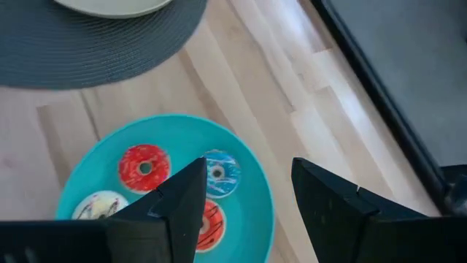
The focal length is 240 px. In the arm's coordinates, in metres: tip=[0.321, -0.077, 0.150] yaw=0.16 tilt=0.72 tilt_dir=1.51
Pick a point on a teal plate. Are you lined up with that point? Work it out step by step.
Teal plate: at (185, 134)
Going straight down, the gripper lands at: (216, 195)
Offset right in the picture ≈ -0.034 m
Offset up in the picture ≈ 0.063 m
Picture right, in the arm's axes = (cos(yaw), sin(yaw)) = (cos(0.16), sin(0.16)) = (0.987, 0.159)
Picture up, in the arm's axes = (-sin(yaw), cos(yaw)) = (-0.159, 0.987)
Move = offset right * picture right + offset up * picture up = -0.034 * (0.987, 0.159) + 0.063 * (-0.159, 0.987) = (-0.044, 0.057) m
Target = tip + move = (0.321, -0.077) + (-0.044, 0.057) = (0.277, -0.020) m
Distance to move = sqrt((-0.044)^2 + 0.057^2) = 0.072 m
Lined up (within 0.02 m)? 0.072 >= 0.02, so no
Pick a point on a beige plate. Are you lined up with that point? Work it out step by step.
Beige plate: at (103, 10)
Going straight down, the gripper lands at: (216, 195)
Offset right in the picture ≈ -0.138 m
Offset up in the picture ≈ 0.203 m
Picture right, in the arm's axes = (cos(yaw), sin(yaw)) = (cos(0.16), sin(0.16)) = (0.987, 0.159)
Picture up, in the arm's axes = (-sin(yaw), cos(yaw)) = (-0.159, 0.987)
Move = offset right * picture right + offset up * picture up = -0.138 * (0.987, 0.159) + 0.203 * (-0.159, 0.987) = (-0.168, 0.178) m
Target = tip + move = (0.321, -0.077) + (-0.168, 0.178) = (0.153, 0.101) m
Distance to move = sqrt((-0.168)^2 + 0.178^2) = 0.245 m
Lined up (within 0.02 m)? 0.245 >= 0.02, so no
